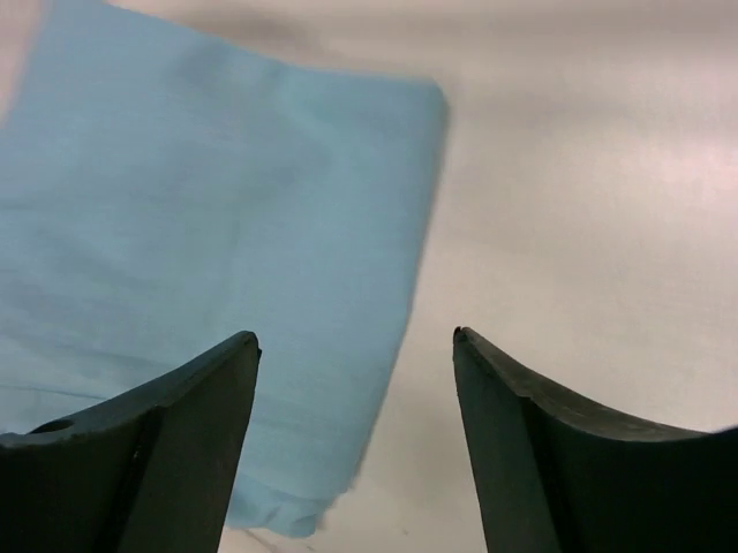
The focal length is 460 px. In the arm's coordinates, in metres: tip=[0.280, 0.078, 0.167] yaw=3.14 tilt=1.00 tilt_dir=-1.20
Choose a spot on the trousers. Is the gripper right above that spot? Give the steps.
Trousers: pixel (209, 196)
Where the gripper would land: (484, 316)
Error right in the picture ≈ -0.219 m
Error up in the picture ≈ 0.097 m
Picture right, in the arm's axes = (cos(yaw), sin(yaw)) = (cos(3.14), sin(3.14)) = (-1.000, 0.002)
Picture up, in the arm's axes = (-sin(yaw), cos(yaw)) = (-0.002, -1.000)
Move = error right * picture right + error up * picture up = -0.219 * (-1.000, 0.002) + 0.097 * (-0.002, -1.000) = (0.219, -0.097) m
Target = tip + move = (0.280, 0.078) + (0.219, -0.097) = (0.499, -0.019) m
Length of the move = sqrt(0.219^2 + (-0.097)^2) = 0.240 m
Lined up (within 0.02 m)? 0.240 >= 0.02, so no
